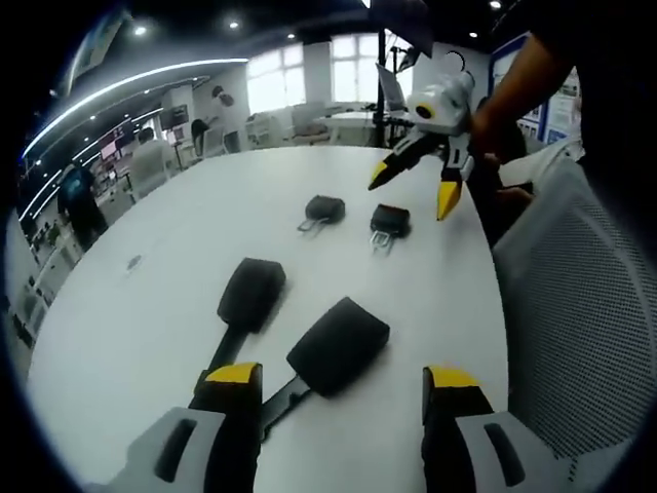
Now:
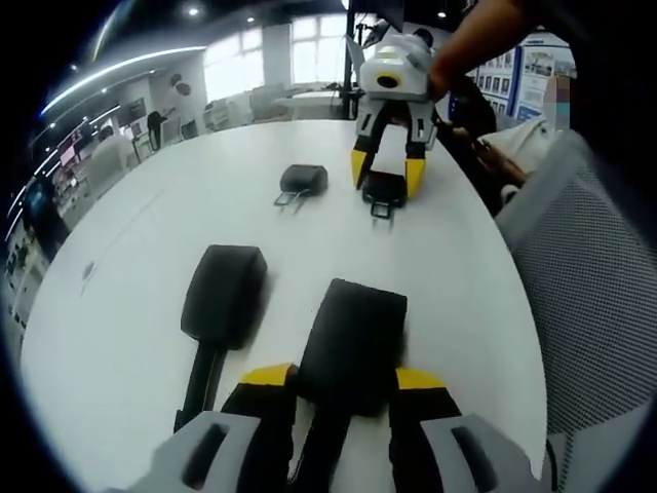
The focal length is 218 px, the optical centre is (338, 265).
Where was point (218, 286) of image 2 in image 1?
[247, 288]
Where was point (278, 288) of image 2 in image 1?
[292, 295]
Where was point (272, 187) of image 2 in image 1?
[299, 208]
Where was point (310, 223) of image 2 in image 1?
[325, 247]
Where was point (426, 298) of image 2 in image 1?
[405, 314]
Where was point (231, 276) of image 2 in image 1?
[257, 283]
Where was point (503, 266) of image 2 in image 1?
[488, 293]
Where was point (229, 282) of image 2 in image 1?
[255, 287]
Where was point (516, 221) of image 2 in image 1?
[513, 251]
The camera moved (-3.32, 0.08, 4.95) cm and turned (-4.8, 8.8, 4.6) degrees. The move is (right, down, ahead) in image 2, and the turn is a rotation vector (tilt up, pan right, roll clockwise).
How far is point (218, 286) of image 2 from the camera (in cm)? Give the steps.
Match in image 1: (247, 288)
Lens distortion: too large to triangulate
Depth by eye ≈ 13.1 cm
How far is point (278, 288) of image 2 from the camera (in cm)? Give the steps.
Match in image 1: (292, 295)
Lens distortion: small
Corrected for the turn = (292, 295) rotated by (4.8, -8.8, -4.6) degrees = (258, 283)
Parallax in x = 258 - 278 = -20 px
Pixels from centre = 258 - 338 = -80 px
Depth = (focal length × move right - pixels from centre × move ahead) / parallax = (218 × (-3.32) - (-80) × 4.95) / (-20) = (-723.76 - (-396)) / (-20) = -327.76 / (-20) = 16.4 cm
